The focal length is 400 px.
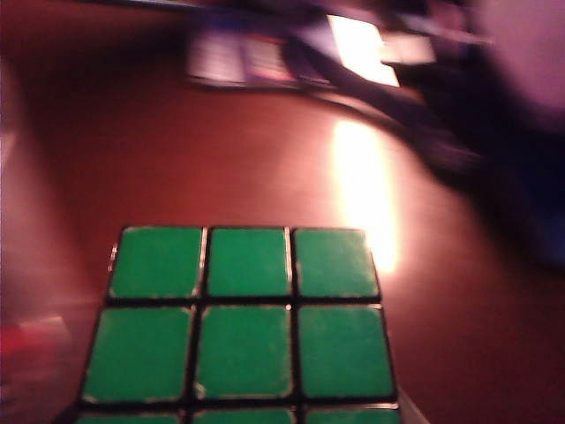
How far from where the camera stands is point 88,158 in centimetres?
17.2

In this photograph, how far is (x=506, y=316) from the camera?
15.9 centimetres

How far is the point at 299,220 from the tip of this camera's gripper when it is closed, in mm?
83

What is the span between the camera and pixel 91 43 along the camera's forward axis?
0.713 feet

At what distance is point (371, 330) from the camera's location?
83 millimetres

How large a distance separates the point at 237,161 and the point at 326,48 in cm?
10.0

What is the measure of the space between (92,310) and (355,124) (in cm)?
15.0

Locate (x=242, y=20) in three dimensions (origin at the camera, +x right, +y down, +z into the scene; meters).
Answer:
(-0.027, -0.115, 0.243)

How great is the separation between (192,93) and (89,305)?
0.117 meters

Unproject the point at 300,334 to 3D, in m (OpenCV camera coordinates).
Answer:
(0.003, 0.025, 0.080)

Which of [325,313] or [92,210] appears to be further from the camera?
[92,210]

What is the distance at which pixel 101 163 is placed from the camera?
17.1 cm

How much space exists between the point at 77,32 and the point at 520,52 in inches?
9.21

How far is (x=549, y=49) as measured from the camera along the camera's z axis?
18.6 cm

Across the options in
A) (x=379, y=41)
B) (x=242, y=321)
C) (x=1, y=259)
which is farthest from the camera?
(x=379, y=41)

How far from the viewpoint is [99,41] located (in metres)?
0.220

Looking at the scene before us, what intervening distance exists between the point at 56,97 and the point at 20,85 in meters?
0.019

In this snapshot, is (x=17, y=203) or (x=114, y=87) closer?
(x=17, y=203)

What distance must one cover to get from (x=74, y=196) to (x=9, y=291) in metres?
0.042

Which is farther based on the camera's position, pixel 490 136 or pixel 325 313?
pixel 490 136

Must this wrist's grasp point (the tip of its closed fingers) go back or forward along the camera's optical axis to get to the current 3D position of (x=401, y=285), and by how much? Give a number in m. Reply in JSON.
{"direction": "forward", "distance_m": 0.064}

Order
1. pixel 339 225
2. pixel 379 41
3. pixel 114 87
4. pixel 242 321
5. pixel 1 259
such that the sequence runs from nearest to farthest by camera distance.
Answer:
1. pixel 242 321
2. pixel 1 259
3. pixel 339 225
4. pixel 114 87
5. pixel 379 41

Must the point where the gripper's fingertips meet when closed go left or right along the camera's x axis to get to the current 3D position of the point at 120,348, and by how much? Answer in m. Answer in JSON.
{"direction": "left", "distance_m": 0.023}

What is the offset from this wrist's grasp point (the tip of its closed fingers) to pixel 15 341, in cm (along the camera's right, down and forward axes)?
(-7.6, 0.4, 3.0)

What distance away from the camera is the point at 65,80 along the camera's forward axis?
198 mm

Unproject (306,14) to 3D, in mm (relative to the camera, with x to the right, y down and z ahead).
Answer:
(12, -123, 253)

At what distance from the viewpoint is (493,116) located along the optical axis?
0.686 ft
